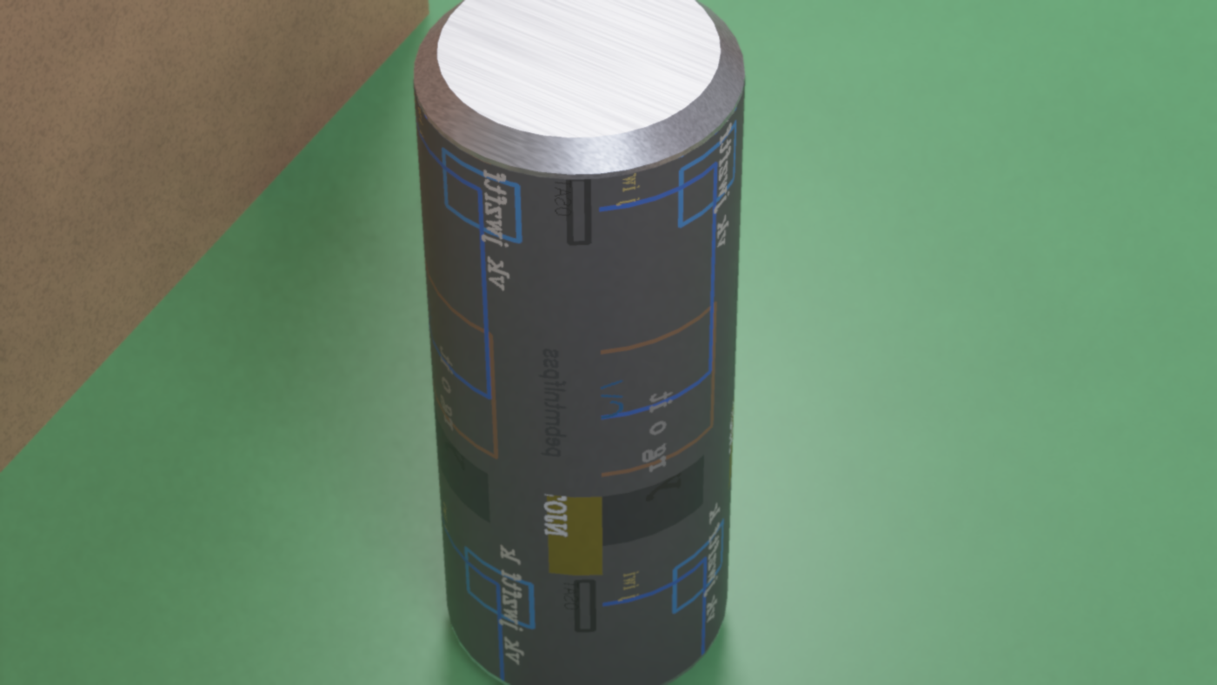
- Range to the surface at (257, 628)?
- 55.0 centimetres.
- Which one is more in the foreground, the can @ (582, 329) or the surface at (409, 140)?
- The can @ (582, 329).
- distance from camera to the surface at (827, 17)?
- 68.9 centimetres.
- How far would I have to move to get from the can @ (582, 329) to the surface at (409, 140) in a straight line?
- 19.9 centimetres.
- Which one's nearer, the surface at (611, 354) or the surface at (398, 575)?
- The surface at (611, 354).
